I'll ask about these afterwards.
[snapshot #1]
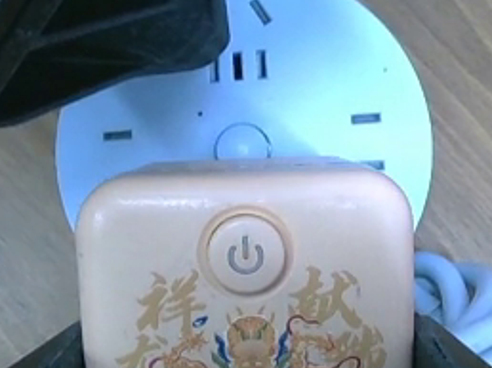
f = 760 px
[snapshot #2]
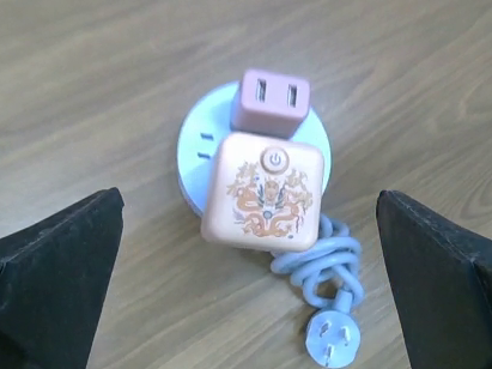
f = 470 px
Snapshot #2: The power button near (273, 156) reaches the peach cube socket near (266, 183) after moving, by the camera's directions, 4 millimetres left, 14 millimetres down and 4 millimetres back.
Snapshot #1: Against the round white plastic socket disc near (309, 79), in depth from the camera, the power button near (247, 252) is closer.
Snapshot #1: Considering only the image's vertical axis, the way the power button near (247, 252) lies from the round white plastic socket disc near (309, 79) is down.
